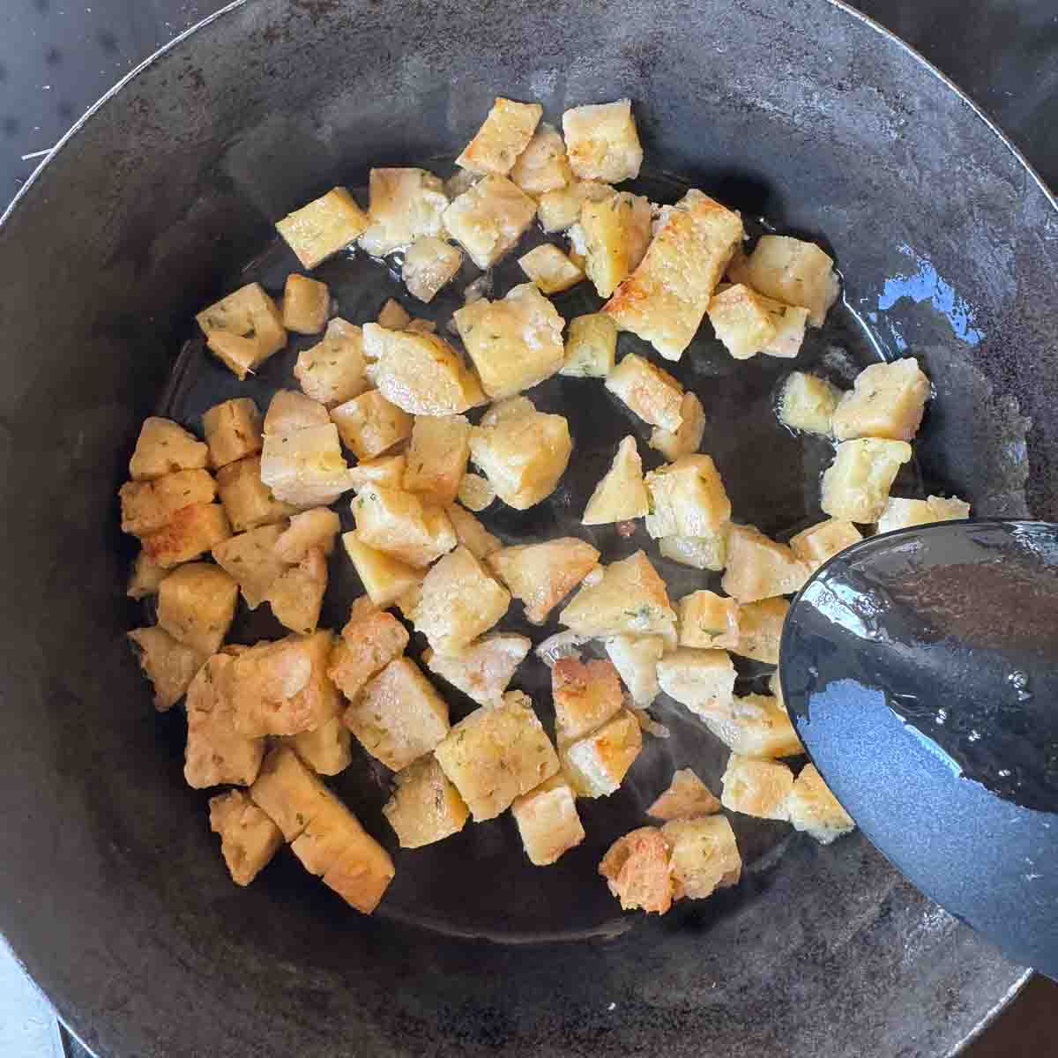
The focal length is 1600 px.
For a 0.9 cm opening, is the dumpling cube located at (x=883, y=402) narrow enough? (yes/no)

no

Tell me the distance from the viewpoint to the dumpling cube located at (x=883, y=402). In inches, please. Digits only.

15.7

